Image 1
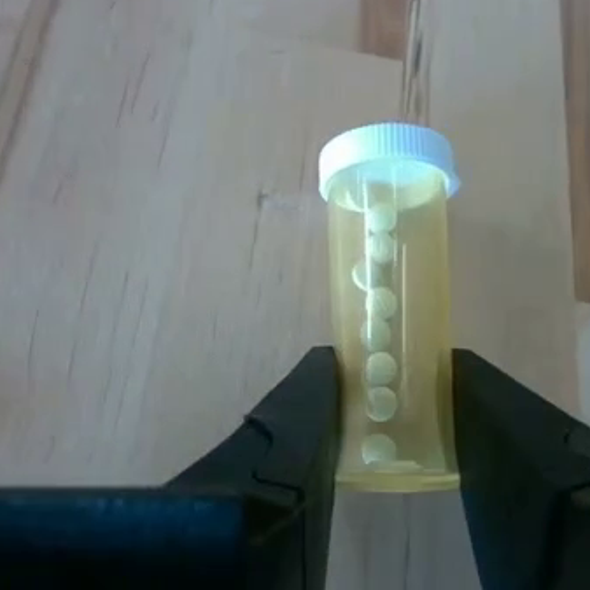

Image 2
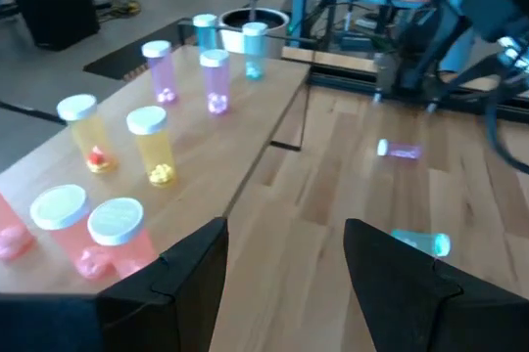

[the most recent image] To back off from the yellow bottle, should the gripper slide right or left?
Right
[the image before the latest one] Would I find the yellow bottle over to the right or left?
Right
